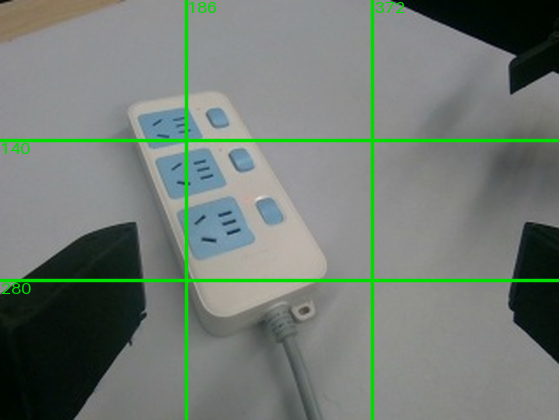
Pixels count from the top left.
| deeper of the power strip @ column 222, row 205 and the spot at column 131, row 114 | the spot at column 131, row 114 |
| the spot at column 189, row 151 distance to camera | 10 in |
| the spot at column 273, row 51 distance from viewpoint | 15 in |
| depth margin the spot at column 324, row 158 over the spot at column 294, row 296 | 4 in |
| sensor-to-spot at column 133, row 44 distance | 14 in |
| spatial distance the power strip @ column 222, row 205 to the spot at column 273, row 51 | 9 in |
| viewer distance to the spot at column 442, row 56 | 17 in |
